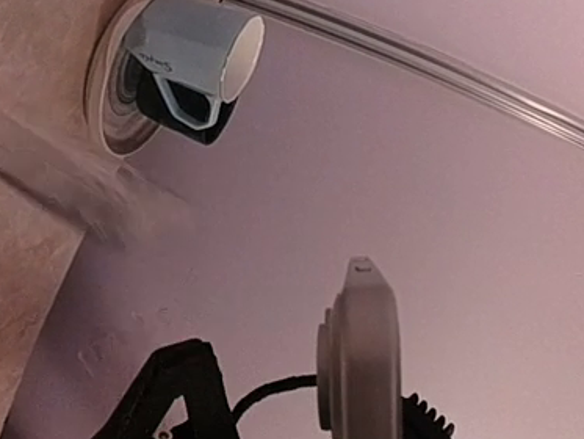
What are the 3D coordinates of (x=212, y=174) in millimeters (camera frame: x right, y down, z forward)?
(-102, -56, 699)

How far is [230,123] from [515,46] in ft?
1.246

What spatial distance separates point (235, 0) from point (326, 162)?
0.280 m

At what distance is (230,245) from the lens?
67.6 cm

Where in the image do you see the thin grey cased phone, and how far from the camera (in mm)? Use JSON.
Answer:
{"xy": [365, 416], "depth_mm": 70}

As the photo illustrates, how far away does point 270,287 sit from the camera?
2.175 feet

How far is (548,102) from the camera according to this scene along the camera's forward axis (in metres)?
0.699

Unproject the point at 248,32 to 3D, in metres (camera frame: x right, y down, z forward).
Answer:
(-0.039, -0.157, 0.450)

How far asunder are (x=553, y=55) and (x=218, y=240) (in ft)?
1.556

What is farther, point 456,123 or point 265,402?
point 456,123

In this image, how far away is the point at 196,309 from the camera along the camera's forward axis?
65.4cm

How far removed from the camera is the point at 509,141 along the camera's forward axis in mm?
718

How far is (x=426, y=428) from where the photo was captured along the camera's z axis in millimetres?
201

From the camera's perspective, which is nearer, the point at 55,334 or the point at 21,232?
the point at 21,232

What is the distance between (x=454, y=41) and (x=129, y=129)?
42.3 cm

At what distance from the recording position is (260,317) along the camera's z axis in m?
0.654

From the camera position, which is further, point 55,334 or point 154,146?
point 154,146

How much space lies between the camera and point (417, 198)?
2.277 feet
